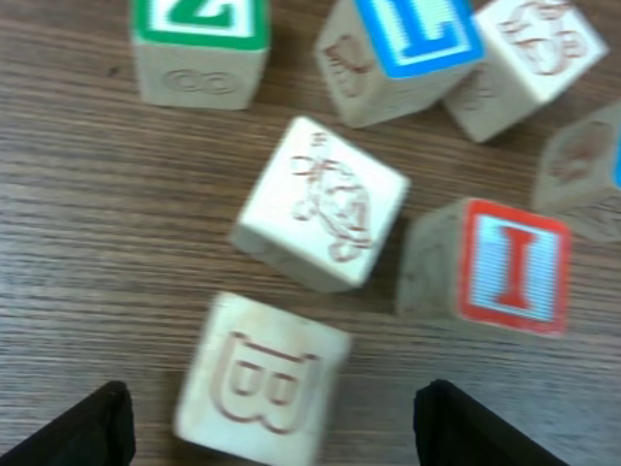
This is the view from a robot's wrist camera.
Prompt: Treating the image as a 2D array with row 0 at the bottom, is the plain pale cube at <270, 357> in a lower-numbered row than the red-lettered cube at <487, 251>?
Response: yes

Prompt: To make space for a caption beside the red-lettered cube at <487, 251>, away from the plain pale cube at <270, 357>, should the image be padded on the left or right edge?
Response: right

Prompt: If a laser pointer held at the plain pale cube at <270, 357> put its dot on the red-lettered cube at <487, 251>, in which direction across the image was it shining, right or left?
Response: right

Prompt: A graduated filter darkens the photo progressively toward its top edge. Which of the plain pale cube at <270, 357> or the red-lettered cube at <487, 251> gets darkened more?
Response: the red-lettered cube

